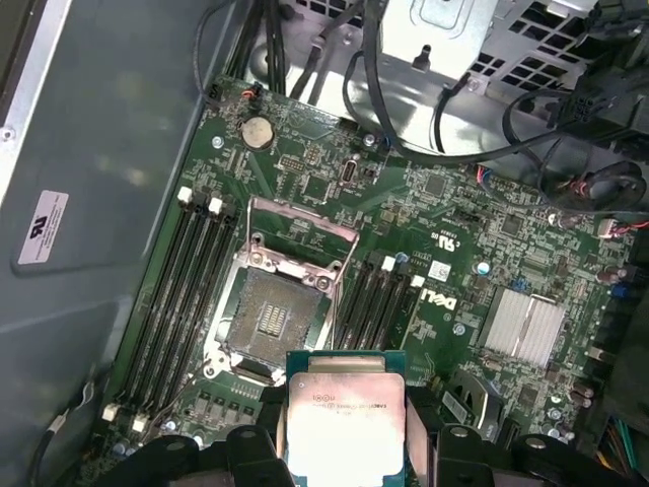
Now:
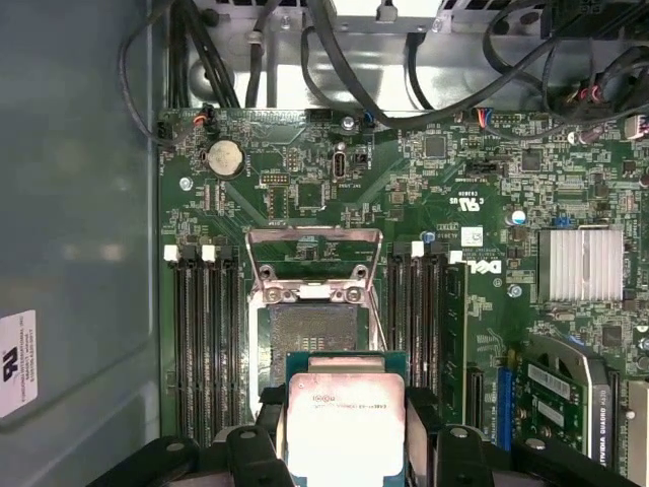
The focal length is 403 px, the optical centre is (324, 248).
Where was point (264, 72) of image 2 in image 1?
[315, 73]
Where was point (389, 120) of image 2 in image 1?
[405, 150]
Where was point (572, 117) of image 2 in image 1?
[557, 201]
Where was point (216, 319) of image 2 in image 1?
[202, 263]
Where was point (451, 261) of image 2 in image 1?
[413, 283]
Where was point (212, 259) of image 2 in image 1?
[216, 211]
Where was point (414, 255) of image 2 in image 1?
[384, 267]
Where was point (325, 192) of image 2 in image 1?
[330, 190]
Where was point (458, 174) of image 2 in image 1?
[446, 214]
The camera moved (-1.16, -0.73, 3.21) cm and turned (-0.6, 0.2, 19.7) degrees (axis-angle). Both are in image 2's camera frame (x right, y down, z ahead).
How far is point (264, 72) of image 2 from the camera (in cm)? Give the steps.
In image 1: (315, 73)
Lens distortion: small
Without the rotation = (315, 73) rotated by (0.6, -0.2, -19.7) degrees = (254, 82)
Disparity in x = 254 - 264 = -10 px
Pixels from centre = 254 - 324 = -70 px
Depth = (focal length × move right - pixels from centre × move ahead) / disparity = (403 × (-1.16) - (-70) × 3.21) / (-10) = (-467.48 - (-224.7)) / (-10) = -242.78 / (-10) = 24.3 cm
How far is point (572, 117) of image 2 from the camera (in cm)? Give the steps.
In image 1: (557, 201)
Lens distortion: small
Without the rotation = (557, 201) rotated by (0.6, -0.2, -19.7) degrees = (525, 121)
Disparity in x = 525 - 572 = -47 px
Pixels from centre = 525 - 324 = 201 px
Depth = (focal length × move right - pixels from centre × move ahead) / disparity = (403 × (-1.16) - 201 × 3.21) / (-47) = (-467.48 - 645.21) / (-47) = -1112.69 / (-47) = 23.7 cm
